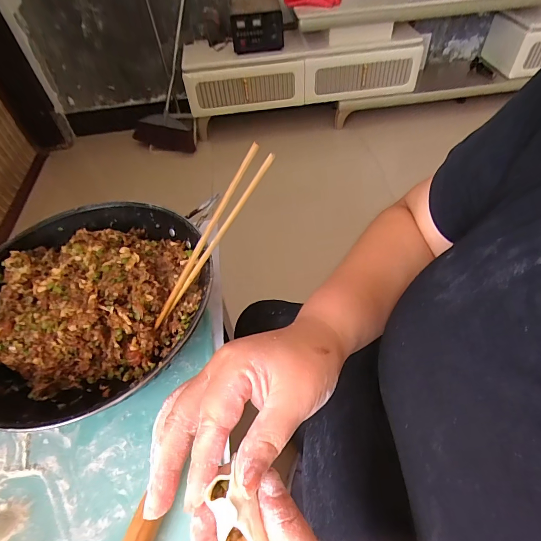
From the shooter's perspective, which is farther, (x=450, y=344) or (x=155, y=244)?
(x=155, y=244)

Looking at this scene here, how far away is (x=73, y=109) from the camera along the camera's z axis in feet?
7.291

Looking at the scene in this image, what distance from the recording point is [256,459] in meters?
0.160

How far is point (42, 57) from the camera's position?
80.70 inches

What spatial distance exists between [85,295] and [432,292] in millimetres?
390

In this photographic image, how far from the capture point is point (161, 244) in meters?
0.491

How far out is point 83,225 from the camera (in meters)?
0.515

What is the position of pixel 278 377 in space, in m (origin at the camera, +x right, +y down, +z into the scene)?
(0.005, 0.061, 0.181)

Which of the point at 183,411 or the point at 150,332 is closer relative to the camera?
the point at 183,411

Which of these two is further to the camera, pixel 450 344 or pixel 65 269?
pixel 65 269

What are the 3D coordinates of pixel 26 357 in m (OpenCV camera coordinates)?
(-0.282, 0.105, 0.396)

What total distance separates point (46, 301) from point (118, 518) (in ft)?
0.864

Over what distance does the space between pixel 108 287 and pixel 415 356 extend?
0.378m

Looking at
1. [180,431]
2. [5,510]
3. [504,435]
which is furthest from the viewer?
[5,510]

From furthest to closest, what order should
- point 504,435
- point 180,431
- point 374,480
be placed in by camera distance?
point 374,480 → point 180,431 → point 504,435

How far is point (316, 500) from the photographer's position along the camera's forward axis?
27.6cm

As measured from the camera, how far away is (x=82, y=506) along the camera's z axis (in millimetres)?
326

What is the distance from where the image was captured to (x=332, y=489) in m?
0.260

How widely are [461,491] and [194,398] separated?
0.141 m

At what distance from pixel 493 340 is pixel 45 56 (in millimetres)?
2579

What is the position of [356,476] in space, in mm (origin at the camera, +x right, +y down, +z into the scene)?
(69, 165, 247)

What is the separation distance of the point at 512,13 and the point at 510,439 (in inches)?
91.60

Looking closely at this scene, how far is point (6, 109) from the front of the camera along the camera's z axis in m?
1.990
